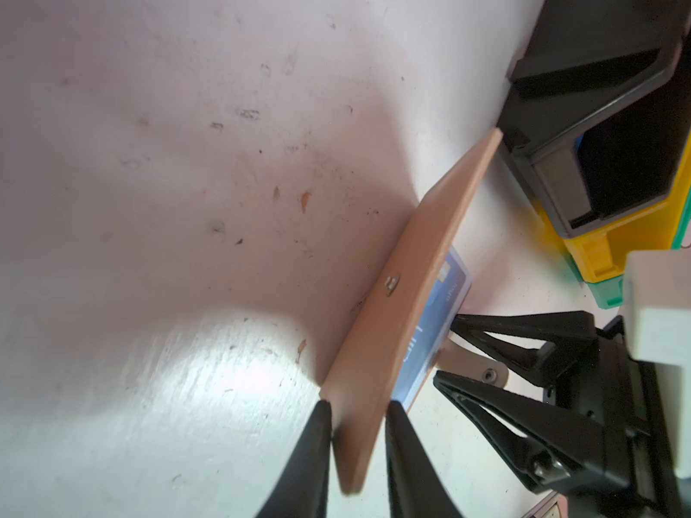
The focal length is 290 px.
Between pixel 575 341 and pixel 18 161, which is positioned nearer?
pixel 18 161

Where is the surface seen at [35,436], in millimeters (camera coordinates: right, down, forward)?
(-89, 48, 88)

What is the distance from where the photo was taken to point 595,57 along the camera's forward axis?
0.14m

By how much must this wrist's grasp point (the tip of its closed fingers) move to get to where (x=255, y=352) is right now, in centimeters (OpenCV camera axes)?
(-4.0, -1.3, 2.7)

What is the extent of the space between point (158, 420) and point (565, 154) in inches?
8.94

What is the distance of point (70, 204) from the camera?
0.08 metres

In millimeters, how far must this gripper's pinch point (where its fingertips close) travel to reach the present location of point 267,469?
74

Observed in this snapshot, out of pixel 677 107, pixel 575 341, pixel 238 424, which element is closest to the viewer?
pixel 238 424

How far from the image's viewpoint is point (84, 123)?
0.254 feet

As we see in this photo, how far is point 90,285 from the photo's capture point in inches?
3.40

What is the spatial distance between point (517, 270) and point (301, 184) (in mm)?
223

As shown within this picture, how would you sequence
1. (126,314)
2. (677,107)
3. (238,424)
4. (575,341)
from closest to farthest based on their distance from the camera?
(126,314), (238,424), (575,341), (677,107)

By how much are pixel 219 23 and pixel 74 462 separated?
5.28 inches

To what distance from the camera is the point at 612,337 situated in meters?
0.17

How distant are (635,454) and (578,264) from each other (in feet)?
0.64

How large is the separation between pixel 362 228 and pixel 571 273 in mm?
350

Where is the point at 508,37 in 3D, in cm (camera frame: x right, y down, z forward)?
(10.1, -12.7, 17.1)

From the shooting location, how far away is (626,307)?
0.12m

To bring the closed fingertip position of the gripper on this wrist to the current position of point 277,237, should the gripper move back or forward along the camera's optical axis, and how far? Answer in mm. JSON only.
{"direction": "forward", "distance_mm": 20}

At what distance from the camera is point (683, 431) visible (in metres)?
0.11

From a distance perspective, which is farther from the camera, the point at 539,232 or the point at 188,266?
the point at 539,232

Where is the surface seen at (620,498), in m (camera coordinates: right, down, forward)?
(0.125, 0.102, 0.127)

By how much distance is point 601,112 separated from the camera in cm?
13.6

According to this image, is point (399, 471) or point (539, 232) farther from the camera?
point (539, 232)

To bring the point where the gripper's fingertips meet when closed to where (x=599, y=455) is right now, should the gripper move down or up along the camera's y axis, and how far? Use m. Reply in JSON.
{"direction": "down", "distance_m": 0.032}

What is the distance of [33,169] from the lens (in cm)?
7.4

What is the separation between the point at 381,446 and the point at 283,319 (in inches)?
4.81
